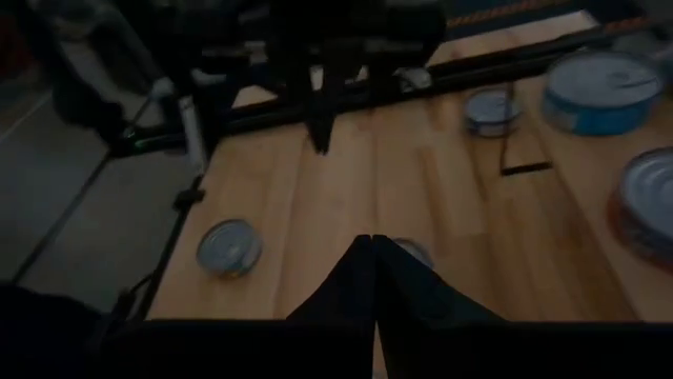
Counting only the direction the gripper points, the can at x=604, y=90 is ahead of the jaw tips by 206 millimetres.
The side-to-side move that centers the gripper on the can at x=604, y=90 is 217 millimetres to the right.
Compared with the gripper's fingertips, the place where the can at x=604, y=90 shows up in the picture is higher.
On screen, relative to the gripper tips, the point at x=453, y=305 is lower.
